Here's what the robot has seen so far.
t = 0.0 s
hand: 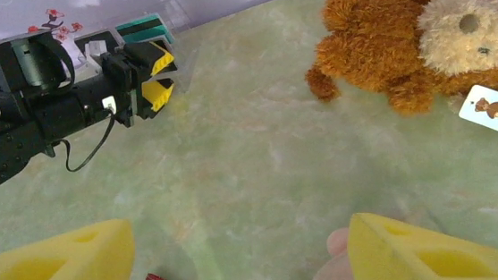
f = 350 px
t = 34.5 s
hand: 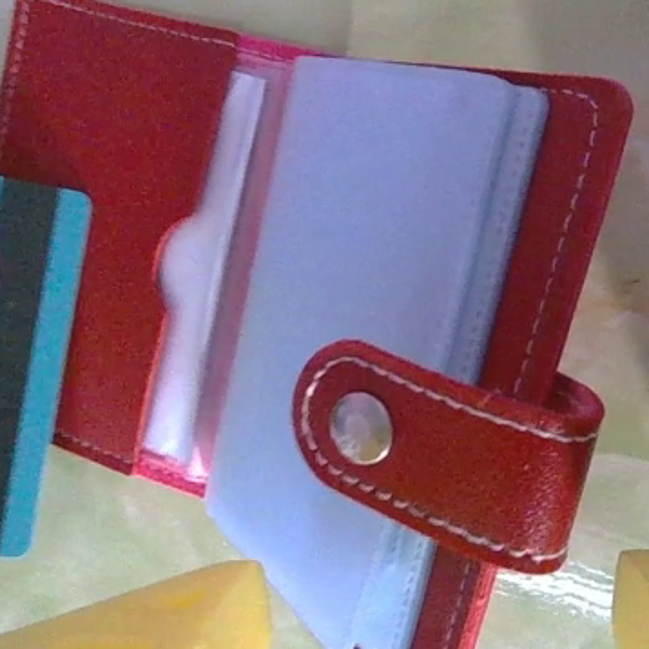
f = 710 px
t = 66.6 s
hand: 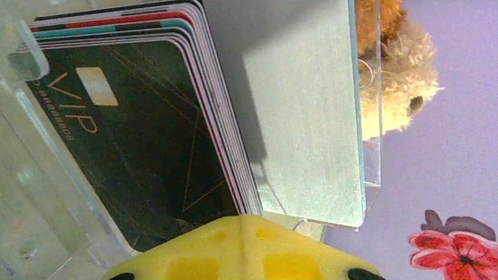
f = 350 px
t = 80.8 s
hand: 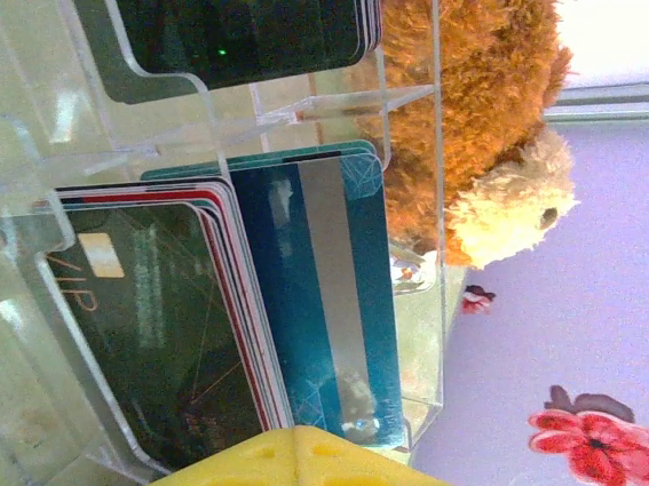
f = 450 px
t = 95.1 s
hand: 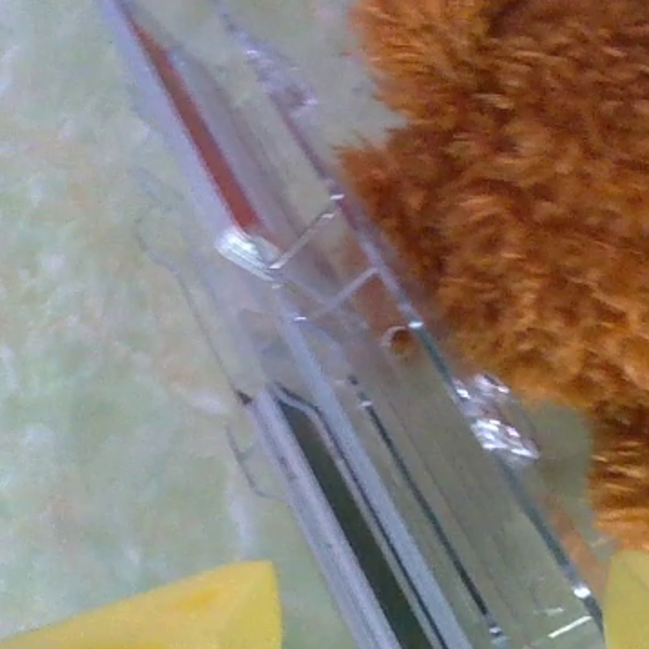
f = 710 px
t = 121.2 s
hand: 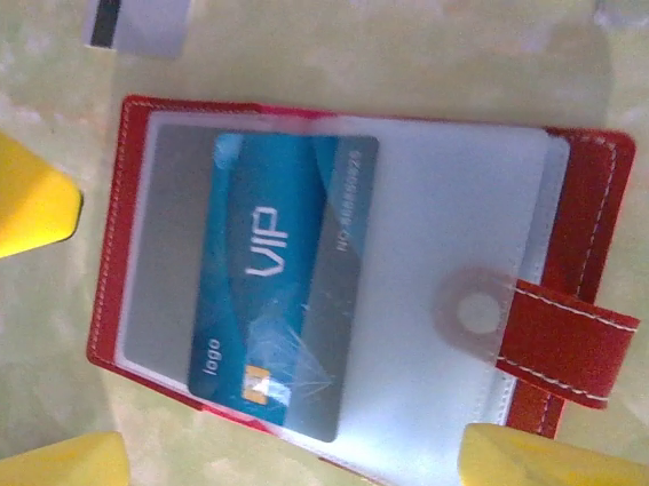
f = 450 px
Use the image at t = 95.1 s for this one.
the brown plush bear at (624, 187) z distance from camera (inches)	5
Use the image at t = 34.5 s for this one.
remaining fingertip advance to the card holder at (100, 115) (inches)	4
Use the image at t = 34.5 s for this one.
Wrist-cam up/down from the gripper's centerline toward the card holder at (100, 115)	up
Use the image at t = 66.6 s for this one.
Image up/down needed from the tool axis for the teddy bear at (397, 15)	up
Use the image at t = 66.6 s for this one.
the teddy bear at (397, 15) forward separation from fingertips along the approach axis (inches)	4
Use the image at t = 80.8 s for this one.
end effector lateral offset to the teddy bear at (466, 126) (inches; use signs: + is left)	-3
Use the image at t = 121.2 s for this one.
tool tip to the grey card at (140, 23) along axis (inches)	5
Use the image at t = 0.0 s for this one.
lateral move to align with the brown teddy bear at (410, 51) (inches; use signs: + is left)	-6
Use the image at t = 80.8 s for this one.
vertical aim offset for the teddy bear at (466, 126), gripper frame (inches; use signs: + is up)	2
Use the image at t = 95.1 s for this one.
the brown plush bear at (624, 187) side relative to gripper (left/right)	right
